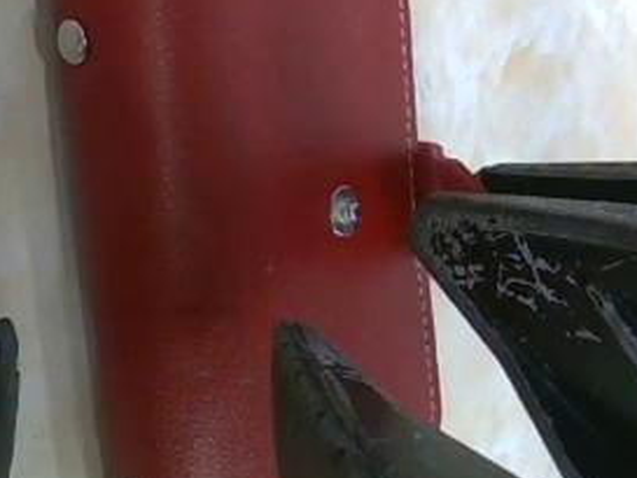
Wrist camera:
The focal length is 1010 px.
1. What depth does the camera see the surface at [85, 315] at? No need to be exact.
6 in
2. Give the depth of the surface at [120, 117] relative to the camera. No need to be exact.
6 in
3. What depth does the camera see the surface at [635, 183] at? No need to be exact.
7 in
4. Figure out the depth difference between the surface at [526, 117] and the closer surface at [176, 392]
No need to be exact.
5 in
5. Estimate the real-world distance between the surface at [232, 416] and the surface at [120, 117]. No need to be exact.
2 in
